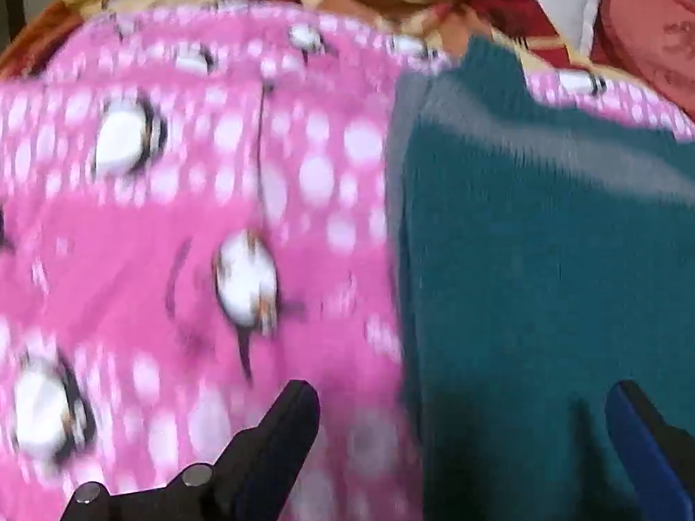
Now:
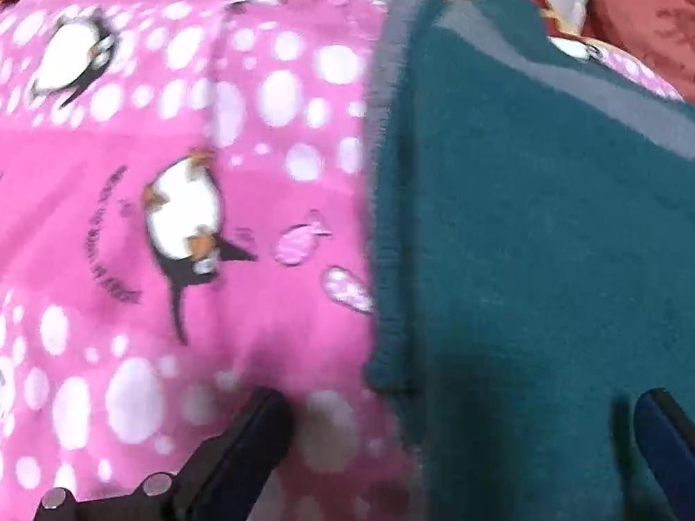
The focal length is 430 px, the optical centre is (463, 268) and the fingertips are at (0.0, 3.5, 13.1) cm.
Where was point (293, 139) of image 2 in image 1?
[330, 214]
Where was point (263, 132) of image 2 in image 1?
[304, 209]
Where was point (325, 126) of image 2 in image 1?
[356, 201]
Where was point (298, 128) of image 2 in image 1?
[333, 204]
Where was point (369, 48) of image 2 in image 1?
[387, 123]
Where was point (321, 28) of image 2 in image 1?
[344, 106]
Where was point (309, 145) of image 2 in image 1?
[344, 218]
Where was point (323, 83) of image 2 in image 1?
[351, 162]
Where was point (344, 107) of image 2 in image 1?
[370, 183]
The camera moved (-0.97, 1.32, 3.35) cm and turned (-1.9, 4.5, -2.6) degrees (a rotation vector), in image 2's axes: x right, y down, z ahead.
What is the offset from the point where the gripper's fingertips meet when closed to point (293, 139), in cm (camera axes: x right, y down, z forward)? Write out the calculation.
Same point in image 1: (330, 214)
Lens distortion: too large to triangulate
Depth: about 14.0 cm
Right of the camera: about -6.1 cm
Down from the camera: about -4.6 cm
Offset = (right, down, depth) - fingertips = (-6.1, -4.6, 14.0) - (0.0, 3.5, 13.1) = (-6.1, -8.1, 0.9) cm
Would closing now pinch that exact spot? no
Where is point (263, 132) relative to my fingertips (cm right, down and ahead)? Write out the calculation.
Same point in image 1: (304, 209)
Lens distortion: too large to triangulate
Depth: about 13.7 cm
Right of the camera: about -7.2 cm
Down from the camera: about -4.9 cm
Offset = (right, down, depth) - fingertips = (-7.2, -4.9, 13.7) - (0.0, 3.5, 13.1) = (-7.2, -8.4, 0.6) cm
Would closing now pinch that exact spot? no
